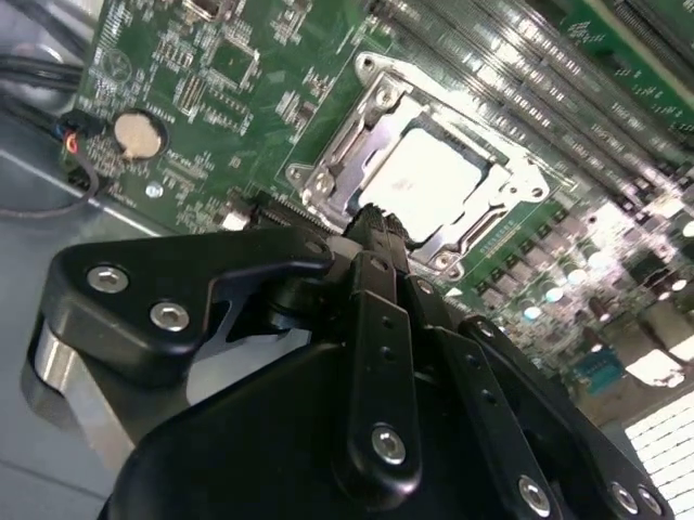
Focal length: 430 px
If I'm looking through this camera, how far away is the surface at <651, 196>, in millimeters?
178 millimetres.
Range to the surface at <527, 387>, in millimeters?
100 millimetres.
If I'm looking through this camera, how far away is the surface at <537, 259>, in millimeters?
206 millimetres.
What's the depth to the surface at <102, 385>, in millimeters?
66 millimetres.
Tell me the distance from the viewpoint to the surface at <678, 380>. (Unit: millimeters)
210 millimetres.
